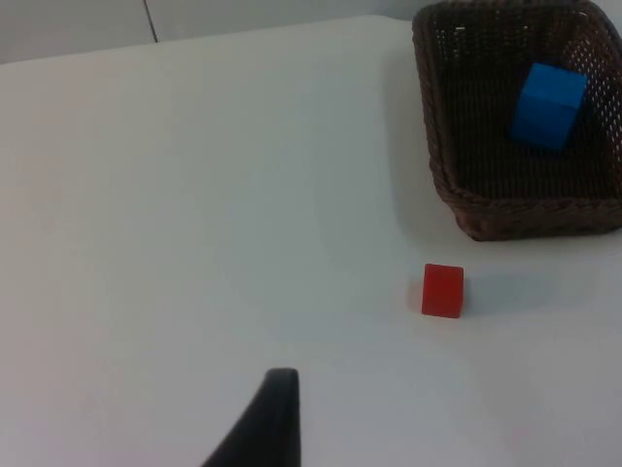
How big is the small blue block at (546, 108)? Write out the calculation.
True size ~ 6.9 cm
Endpoints: (536, 145), (559, 68)
Size in the image = sqrt((559 - 536)**2 + (145 - 68)**2) = 80 px
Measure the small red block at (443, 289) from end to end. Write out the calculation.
True size ~ 3.9 cm
Endpoints: (441, 317), (445, 265)
Size in the image = sqrt((445 - 441)**2 + (317 - 265)**2) = 52 px
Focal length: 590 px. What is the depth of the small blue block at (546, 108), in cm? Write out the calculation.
Depth = focal length * true size / size in the image = 590 * 6.9 / 80 = 50.9 cm
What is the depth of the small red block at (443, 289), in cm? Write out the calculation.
Depth = focal length * true size / size in the image = 590 * 3.9 / 52 = 44.2 cm
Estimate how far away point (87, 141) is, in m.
0.612
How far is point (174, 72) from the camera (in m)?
0.682
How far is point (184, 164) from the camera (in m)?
0.585
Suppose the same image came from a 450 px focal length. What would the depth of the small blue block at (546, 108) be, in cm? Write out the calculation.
Depth = focal length * true size / size in the image = 450 * 6.9 / 80 = 38.8 cm
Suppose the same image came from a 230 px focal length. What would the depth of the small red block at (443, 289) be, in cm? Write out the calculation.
Depth = focal length * true size / size in the image = 230 * 3.9 / 52 = 17.2 cm
